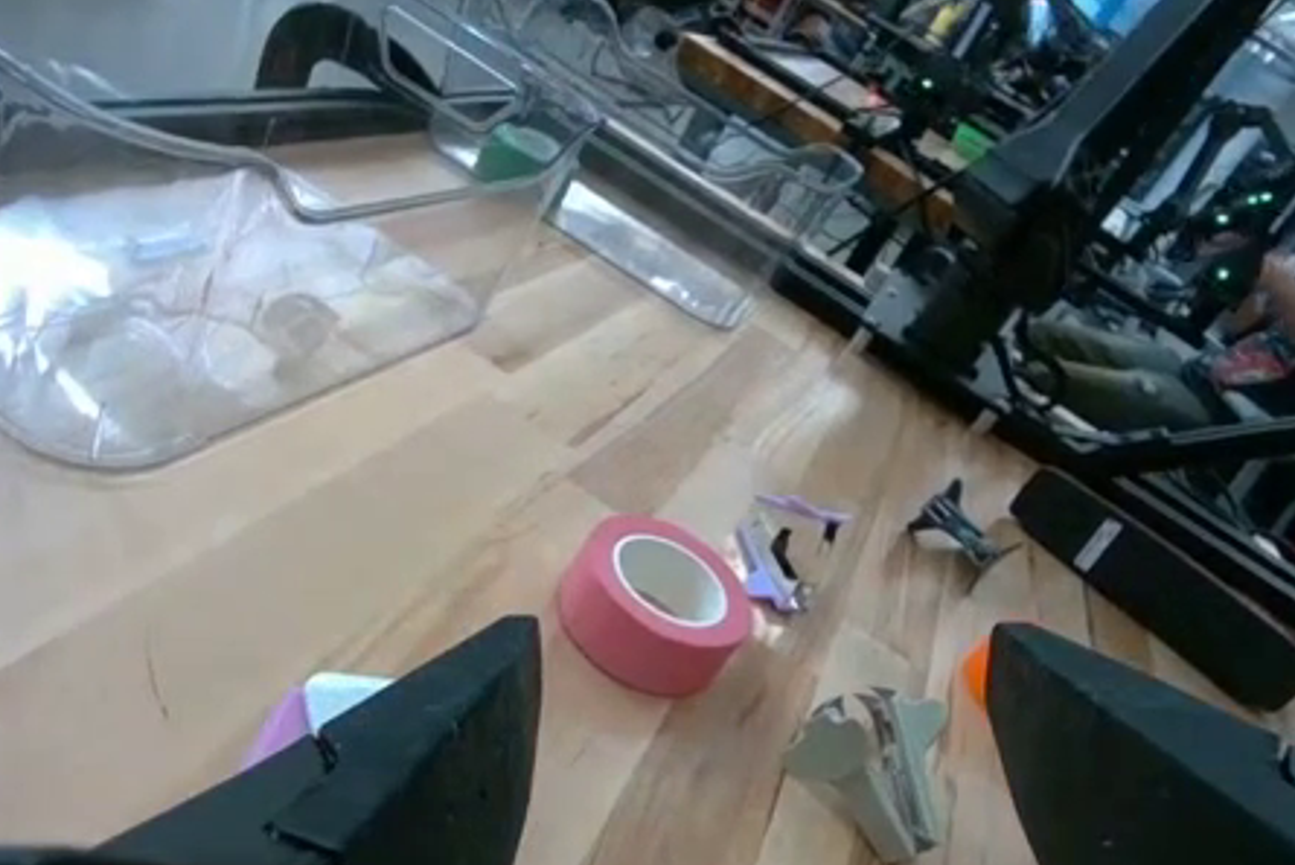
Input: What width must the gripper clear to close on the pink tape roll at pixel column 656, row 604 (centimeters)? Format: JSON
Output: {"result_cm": 6.0}
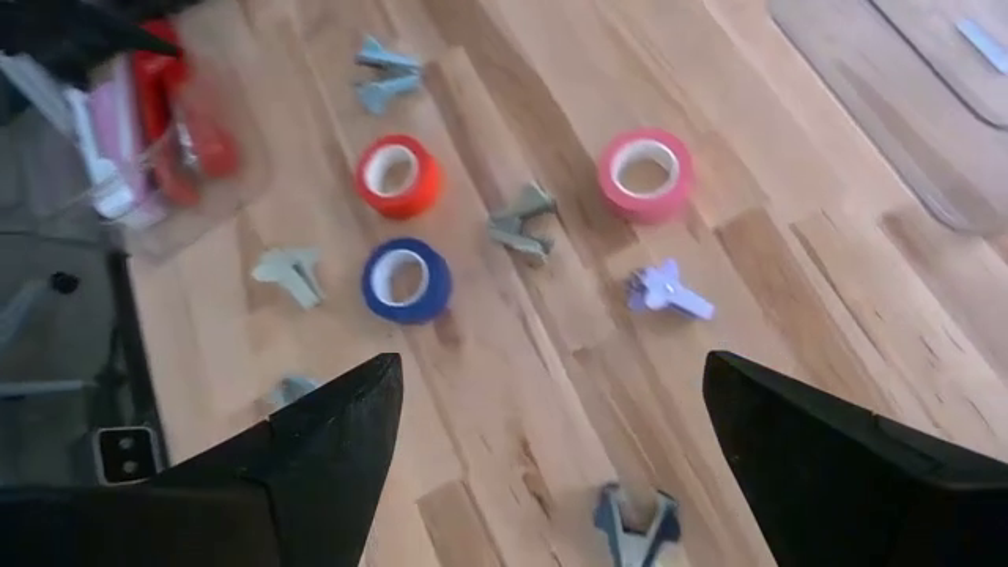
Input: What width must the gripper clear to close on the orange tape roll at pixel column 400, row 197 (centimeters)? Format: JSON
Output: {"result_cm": 6.9}
